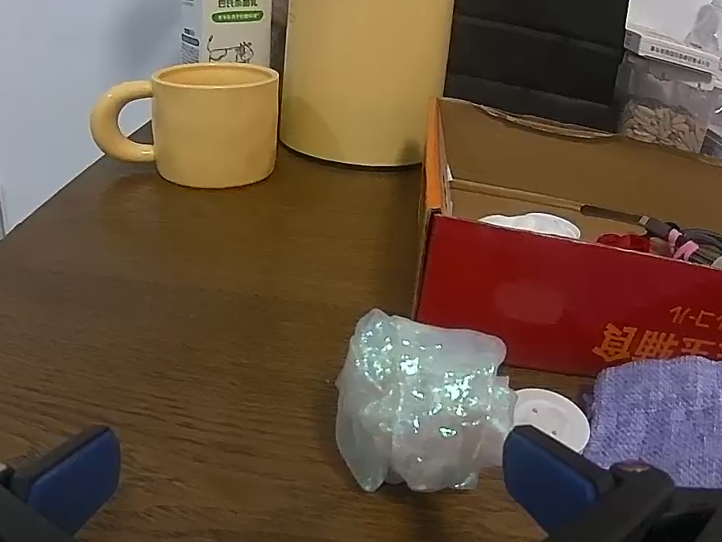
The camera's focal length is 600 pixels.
Query: In the picture, is the iridescent plastic bag located at x=425, y=411 further left or further right than the lilac knitted pouch?
(A) right
(B) left
Result: B
Query: Is the iridescent plastic bag located at x=425, y=411 too wide for gripper fingers that max out at 4 centimeters?
(A) No
(B) Yes
Result: B
